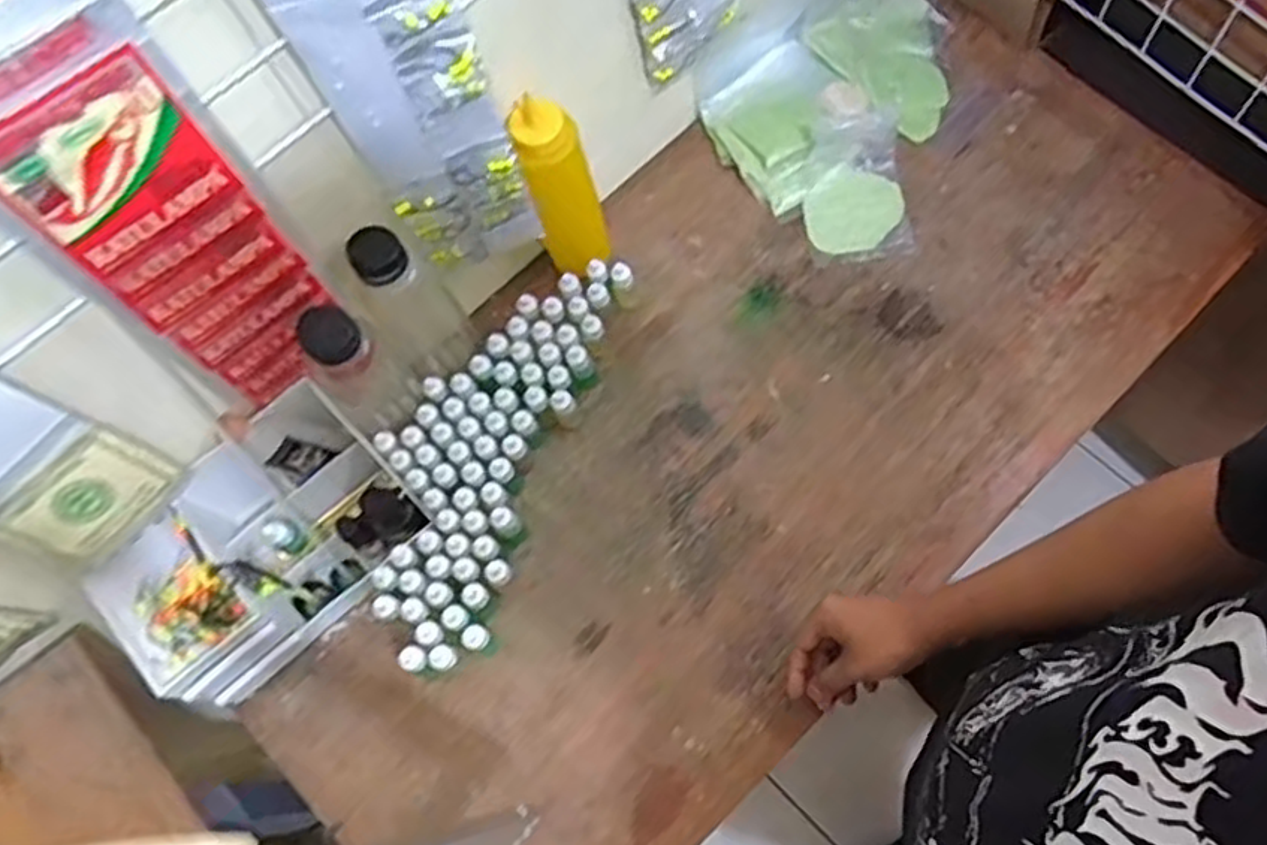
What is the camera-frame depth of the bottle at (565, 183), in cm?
76.4
